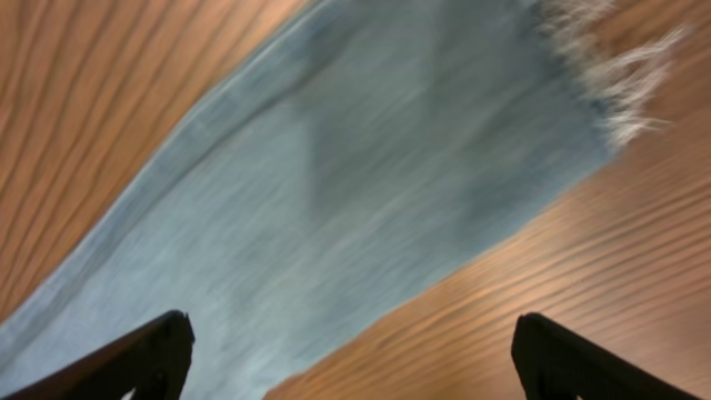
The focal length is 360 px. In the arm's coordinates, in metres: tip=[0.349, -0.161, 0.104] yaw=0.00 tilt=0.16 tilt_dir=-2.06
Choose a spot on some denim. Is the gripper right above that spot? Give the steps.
Denim: at (398, 131)
Going straight down, the gripper lands at: (369, 151)
Gap right in the picture ~ 0.014 m
Gap up in the picture ~ 0.012 m
Picture right, in the arm's axes = (cos(yaw), sin(yaw)) = (cos(0.00), sin(0.00)) = (1.000, 0.000)
Picture up, in the arm's axes = (-sin(yaw), cos(yaw)) = (0.000, 1.000)
Move = gap right * picture right + gap up * picture up = 0.014 * (1.000, 0.000) + 0.012 * (0.000, 1.000) = (0.014, 0.012) m
Goal = tip + move = (0.349, -0.161) + (0.014, 0.012) = (0.363, -0.149) m
Distance to move = sqrt(0.014**2 + 0.012**2) = 0.018 m
Lined up (within 0.02 m)? 0.018 < 0.02, so yes
